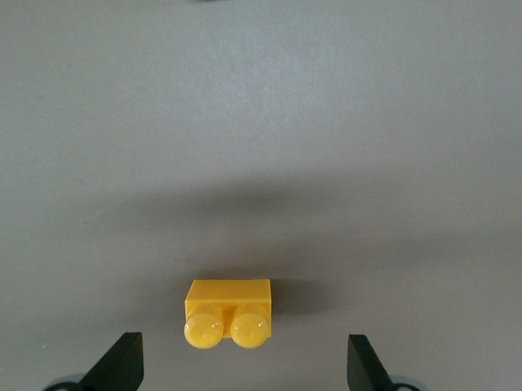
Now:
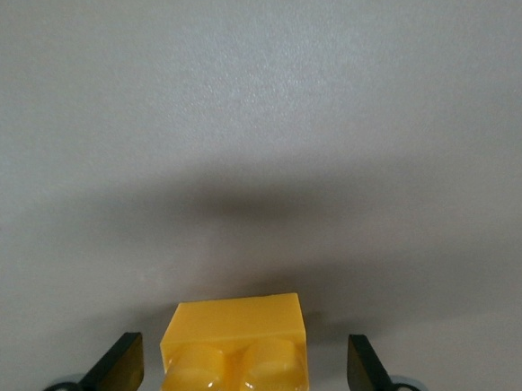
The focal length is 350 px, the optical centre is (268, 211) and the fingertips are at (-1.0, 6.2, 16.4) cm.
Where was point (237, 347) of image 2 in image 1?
[230, 306]
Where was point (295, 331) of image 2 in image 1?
[265, 300]
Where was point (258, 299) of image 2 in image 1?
[244, 281]
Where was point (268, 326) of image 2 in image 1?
[249, 296]
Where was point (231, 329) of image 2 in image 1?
[227, 296]
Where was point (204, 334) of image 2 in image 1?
[211, 298]
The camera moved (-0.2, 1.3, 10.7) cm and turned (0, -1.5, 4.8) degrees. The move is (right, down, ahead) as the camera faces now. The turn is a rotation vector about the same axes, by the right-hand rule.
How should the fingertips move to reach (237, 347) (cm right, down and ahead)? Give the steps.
Same point in image 1: (230, 306)
Lens distortion: small
With the camera's turn undone = (230, 306) rotated by (0, 1.5, -4.8) degrees = (247, 308)
Shift in y = 308 - 347 = -39 px
Pixels from centre = 308 - 211 = 97 px
Depth = (focal length · move down - pixels from centre · move ahead) / shift = (350 · 1.3 - 97 · 10.7) / (-39) = (455 - 1037.9) / (-39) = -582.9 / (-39) = 14.9 cm
Right of the camera = (x - centre x) · depth / focal length = (237 - 268) · 14.9 / 350 = -1.3 cm
Down from the camera = (y - centre y) · depth / focal length = (347 - 211) · 14.9 / 350 = 5.8 cm
Offset = (right, down, depth) - fingertips = (-1.3, 5.8, 14.9) - (-1.0, 6.2, 16.4) = (-0.3, -0.4, -1.5) cm
Between the fingers? yes
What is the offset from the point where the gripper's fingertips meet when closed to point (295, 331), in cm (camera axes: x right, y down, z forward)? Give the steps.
Same point in image 1: (265, 300)
Lens distortion: small
With the camera's turn undone = (265, 300) rotated by (0, 1.5, -4.8) degrees = (282, 300)
Shift in y = 300 - 331 = -31 px
Pixels from centre = 300 - 211 = 89 px
Depth = (focal length · move down - pixels from centre · move ahead) / shift = (350 · 1.3 - 89 · 10.7) / (-31) = (455 - 952.3) / (-31) = -497.3 / (-31) = 16.0 cm
Right of the camera = (x - centre x) · depth / focal length = (295 - 268) · 16.0 / 350 = 1.2 cm
Down from the camera = (y - centre y) · depth / focal length = (331 - 211) · 16.0 / 350 = 5.5 cm
Offset = (right, down, depth) - fingertips = (1.2, 5.5, 16.0) - (-1.0, 6.2, 16.4) = (2.2, -0.7, -0.4) cm
Between the fingers? maybe
